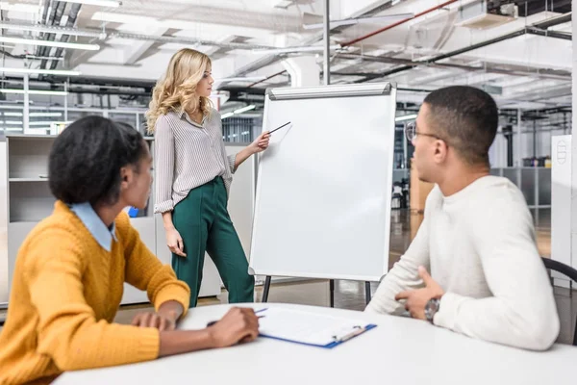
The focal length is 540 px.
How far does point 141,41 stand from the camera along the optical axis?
1051cm

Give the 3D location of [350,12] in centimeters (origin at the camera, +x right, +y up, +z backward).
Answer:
(98, 283, -847)

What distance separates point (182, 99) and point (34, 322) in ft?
4.42

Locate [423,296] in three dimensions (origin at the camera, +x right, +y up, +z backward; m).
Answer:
(0.32, -0.25, -1.27)

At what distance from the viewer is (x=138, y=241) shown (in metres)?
1.48

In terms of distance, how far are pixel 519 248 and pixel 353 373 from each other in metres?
0.43

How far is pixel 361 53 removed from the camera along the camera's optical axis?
36.0 ft

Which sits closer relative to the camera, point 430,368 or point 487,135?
point 430,368

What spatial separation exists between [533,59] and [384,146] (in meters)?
10.6

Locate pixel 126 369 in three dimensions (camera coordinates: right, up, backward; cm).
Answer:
(-31, -33, -101)

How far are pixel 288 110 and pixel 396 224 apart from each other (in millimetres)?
8204

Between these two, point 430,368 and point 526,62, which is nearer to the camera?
point 430,368

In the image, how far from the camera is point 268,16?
8.79 m

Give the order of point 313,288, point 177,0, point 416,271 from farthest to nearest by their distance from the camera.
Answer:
point 177,0 > point 313,288 > point 416,271

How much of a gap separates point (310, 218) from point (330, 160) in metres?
0.30

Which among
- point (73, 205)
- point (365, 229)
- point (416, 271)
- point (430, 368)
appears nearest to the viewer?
point (430, 368)

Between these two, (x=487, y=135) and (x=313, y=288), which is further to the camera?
(x=313, y=288)

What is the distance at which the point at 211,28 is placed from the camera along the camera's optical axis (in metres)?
9.23

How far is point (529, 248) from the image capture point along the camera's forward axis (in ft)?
3.59

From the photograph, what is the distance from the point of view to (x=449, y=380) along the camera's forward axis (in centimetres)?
95

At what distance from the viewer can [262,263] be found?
2609mm

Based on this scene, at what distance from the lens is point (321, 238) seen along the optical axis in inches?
101

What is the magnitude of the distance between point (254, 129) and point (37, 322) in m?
15.8
